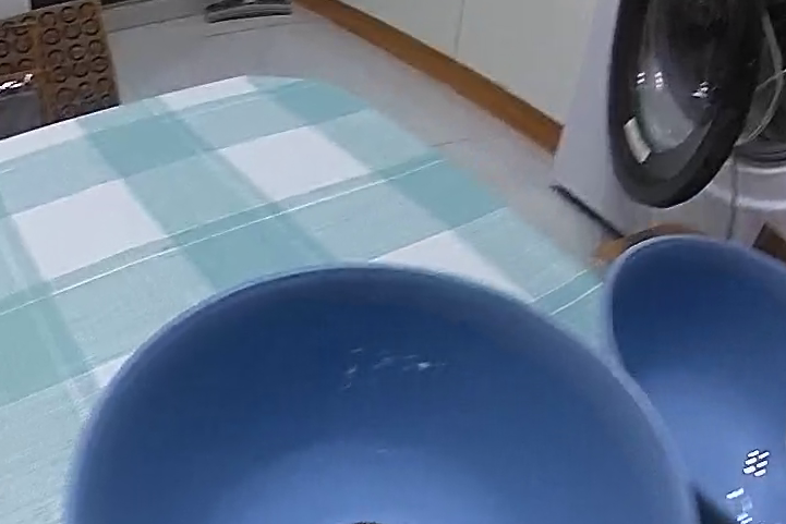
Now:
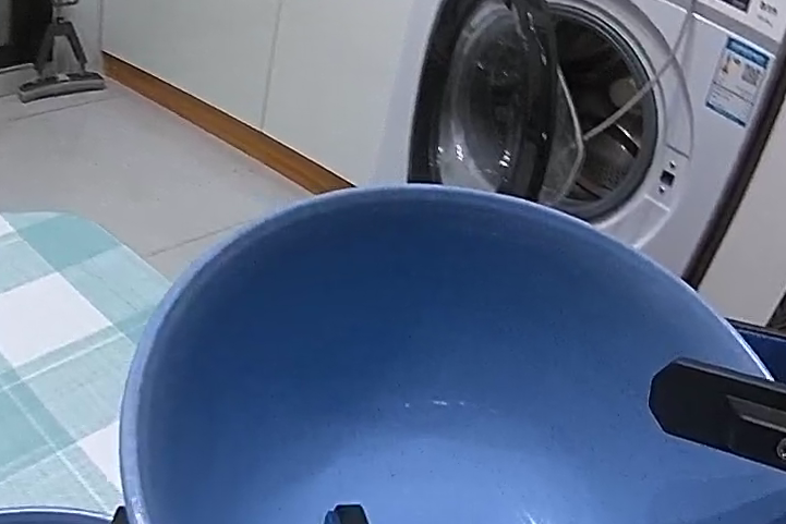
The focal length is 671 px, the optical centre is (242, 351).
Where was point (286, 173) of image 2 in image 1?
[478, 102]
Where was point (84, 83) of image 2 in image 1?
[271, 6]
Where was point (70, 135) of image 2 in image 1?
[259, 55]
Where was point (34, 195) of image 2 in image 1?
hidden
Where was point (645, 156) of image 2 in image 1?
out of view
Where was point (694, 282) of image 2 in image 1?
out of view
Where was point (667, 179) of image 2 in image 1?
out of view
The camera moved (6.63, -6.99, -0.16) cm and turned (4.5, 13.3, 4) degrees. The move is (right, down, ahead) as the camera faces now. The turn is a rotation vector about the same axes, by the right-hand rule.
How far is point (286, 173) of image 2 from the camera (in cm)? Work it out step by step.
Same point in image 1: (478, 102)
Lens distortion: too large to triangulate
Depth by eye ≈ 159.9 cm
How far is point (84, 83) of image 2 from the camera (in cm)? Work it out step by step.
Same point in image 1: (271, 6)
Lens distortion: too large to triangulate
Depth by eye ≈ 191.0 cm
